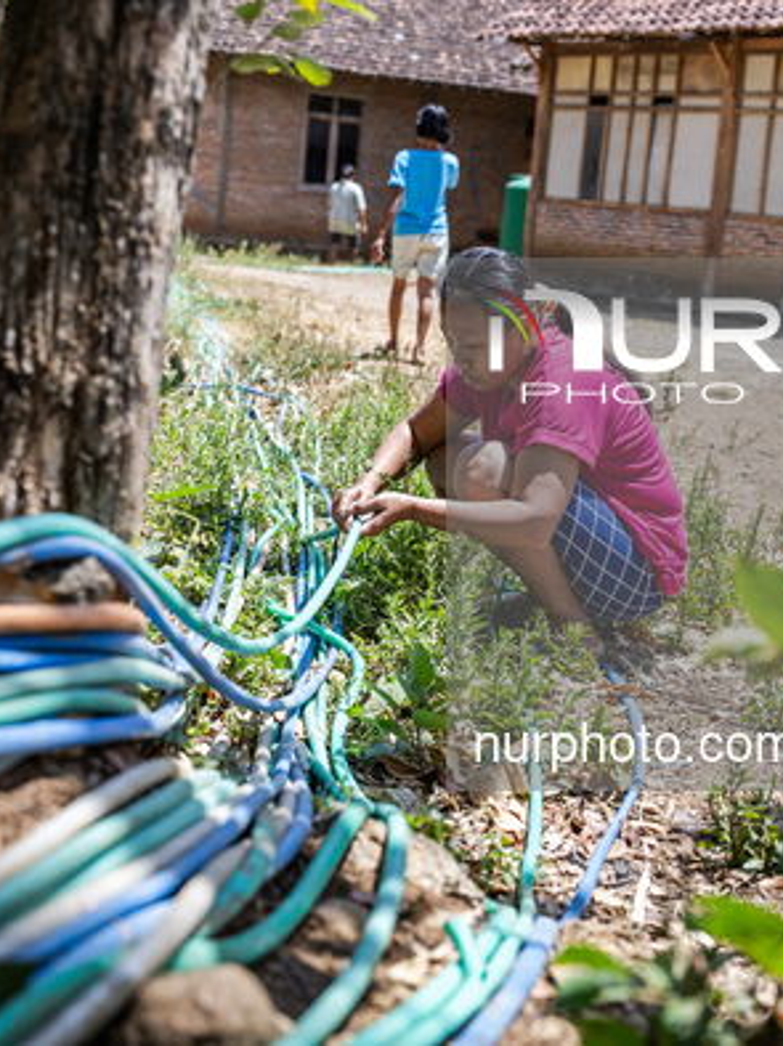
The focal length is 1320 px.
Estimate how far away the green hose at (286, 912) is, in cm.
167.1
